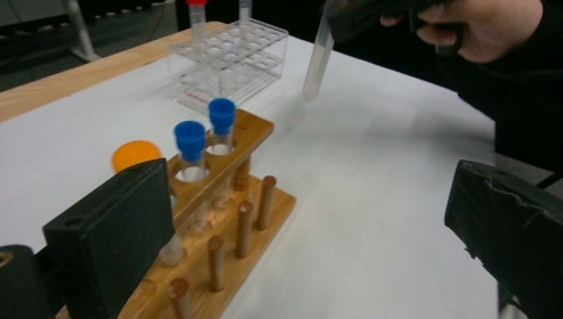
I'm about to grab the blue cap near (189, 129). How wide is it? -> Around 14 millimetres across.
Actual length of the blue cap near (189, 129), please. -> Around 21 millimetres, longest side.
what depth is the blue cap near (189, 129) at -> That's 154 millimetres.
